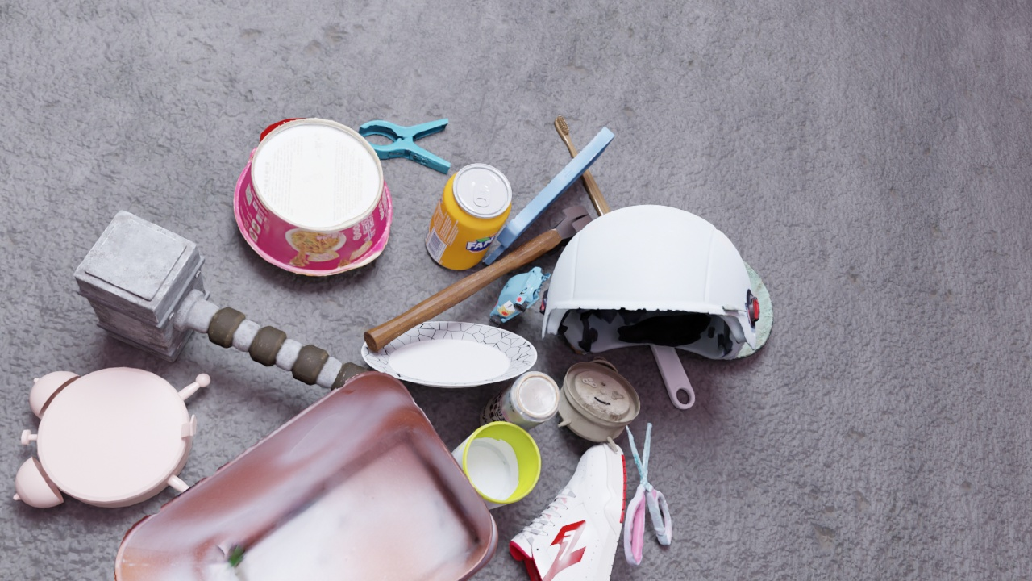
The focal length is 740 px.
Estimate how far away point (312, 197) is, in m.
0.78
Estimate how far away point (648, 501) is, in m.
0.83
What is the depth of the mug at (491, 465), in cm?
79.5
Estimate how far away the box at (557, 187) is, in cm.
93.0
